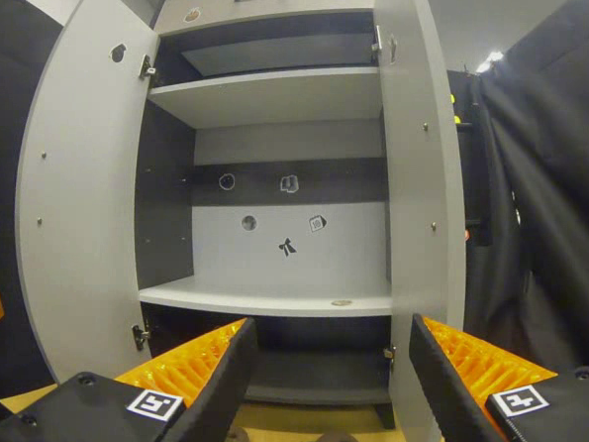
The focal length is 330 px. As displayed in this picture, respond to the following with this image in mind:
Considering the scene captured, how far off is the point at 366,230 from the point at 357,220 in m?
0.034

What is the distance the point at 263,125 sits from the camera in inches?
30.72

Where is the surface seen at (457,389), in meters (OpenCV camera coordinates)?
(0.052, 0.067, 0.082)

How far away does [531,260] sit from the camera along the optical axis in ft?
3.168

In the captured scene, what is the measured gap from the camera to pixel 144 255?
1.861ft

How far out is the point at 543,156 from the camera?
33.05 inches

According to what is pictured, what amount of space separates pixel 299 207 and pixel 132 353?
0.525m

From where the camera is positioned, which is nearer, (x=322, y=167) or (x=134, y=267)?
(x=134, y=267)

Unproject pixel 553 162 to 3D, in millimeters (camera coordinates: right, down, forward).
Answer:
(877, -204, 791)

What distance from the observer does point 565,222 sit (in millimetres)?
758

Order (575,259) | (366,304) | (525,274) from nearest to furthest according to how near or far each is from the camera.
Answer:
(366,304), (575,259), (525,274)

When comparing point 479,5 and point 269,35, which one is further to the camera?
point 479,5

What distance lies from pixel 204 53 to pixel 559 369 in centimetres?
156.0

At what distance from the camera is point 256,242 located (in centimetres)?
77.6

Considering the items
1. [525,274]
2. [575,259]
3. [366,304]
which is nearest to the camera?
[366,304]

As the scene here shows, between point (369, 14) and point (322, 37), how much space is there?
128 millimetres

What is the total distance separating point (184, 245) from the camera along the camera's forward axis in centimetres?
75.0

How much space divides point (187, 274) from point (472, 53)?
177.4cm

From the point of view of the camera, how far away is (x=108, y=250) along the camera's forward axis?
456 millimetres

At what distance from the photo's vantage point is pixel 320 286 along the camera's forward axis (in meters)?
0.675

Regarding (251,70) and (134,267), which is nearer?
(134,267)

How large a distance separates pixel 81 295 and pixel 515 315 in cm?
140.6

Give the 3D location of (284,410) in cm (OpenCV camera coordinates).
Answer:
(-3.5, 46.1, 56.2)
